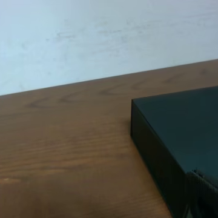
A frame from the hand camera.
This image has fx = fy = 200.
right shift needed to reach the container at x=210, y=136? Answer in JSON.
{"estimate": true}
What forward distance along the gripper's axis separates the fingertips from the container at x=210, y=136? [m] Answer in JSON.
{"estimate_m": 0.128}
